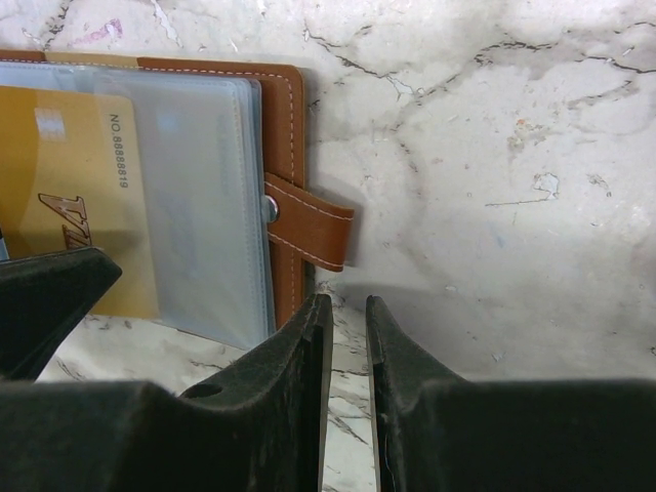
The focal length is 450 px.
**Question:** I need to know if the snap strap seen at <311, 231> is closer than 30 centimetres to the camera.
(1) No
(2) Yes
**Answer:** (2)

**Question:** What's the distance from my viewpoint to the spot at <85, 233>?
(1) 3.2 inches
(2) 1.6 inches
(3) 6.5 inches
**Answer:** (3)

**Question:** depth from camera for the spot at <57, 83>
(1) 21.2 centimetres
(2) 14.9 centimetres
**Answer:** (2)

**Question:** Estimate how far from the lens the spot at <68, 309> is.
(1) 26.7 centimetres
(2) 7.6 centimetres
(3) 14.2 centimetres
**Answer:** (3)

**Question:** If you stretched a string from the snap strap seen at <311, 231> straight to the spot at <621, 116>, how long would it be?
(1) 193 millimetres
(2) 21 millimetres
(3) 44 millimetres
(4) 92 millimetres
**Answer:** (4)

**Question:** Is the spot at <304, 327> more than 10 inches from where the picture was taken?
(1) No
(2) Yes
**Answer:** (1)

